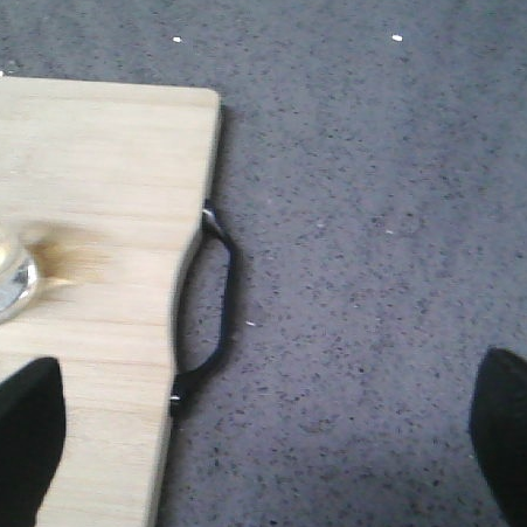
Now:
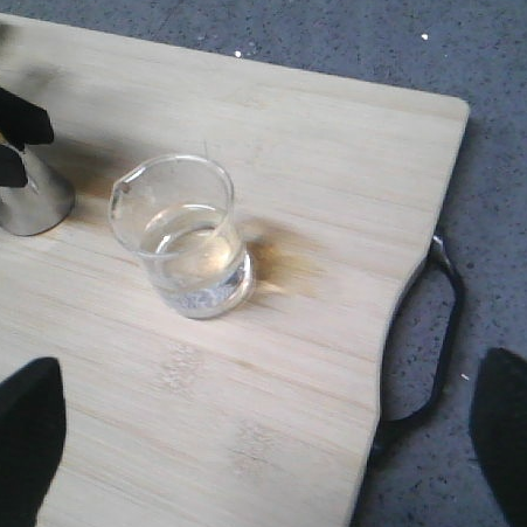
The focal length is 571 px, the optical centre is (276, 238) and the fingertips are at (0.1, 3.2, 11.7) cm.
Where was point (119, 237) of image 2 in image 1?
out of view
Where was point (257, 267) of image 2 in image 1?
[43, 266]
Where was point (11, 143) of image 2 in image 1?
out of view
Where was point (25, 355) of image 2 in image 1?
out of view
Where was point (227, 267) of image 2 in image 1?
[6, 268]
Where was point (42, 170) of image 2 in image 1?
out of view
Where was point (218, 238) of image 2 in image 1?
out of view
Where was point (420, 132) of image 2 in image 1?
[179, 122]
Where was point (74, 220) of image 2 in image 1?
out of view
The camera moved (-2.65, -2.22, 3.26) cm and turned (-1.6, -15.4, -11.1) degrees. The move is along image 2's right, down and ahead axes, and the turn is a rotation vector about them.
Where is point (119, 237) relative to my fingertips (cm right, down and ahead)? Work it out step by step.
Match in image 1: out of view, so can't triangulate
Depth by eye ≈ 21.6 cm
Right of the camera = (x - centre x) × depth / focal length = (119 - 276) × 21.6 / 571 = -5.9 cm
Down from the camera = (y - centre y) × depth / focal length = (237 - 238) × 21.6 / 571 = 0.0 cm
From the fingertips = (right, down, depth) - fingertips = (-5.9, 0.0, 21.6) - (0.1, 3.2, 11.7) = (-6.0, -3.2, 9.9) cm
Between the fingers? no
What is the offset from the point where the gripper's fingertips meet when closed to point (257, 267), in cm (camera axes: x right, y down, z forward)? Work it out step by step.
Match in image 1: (43, 266)
Lens distortion: small
Without the rotation = (43, 266) rotated by (1.6, 15.4, 11.1) degrees = (208, 221)
Disparity in x = 208 - 257 = -49 px
Pixels from centre = 208 - 276 = -68 px
Depth = (focal length × move right - pixels from centre × move ahead) / disparity = (571 × (-2.65) - (-68) × 3.26) / (-49) = (-1513.15 - (-221.68)) / (-49) = -1291.47 / (-49) = 26.4 cm
Right of the camera = (x - centre x) × depth / focal length = (257 - 276) × 26.4 / 571 = -0.9 cm
Down from the camera = (y - centre y) × depth / focal length = (267 - 238) × 26.4 / 571 = 1.3 cm
From the fingertips = (right, down, depth) - fingertips = (-0.9, 1.3, 26.4) - (0.1, 3.2, 11.7) = (-1.0, -1.9, 14.7) cm
Between the fingers? no
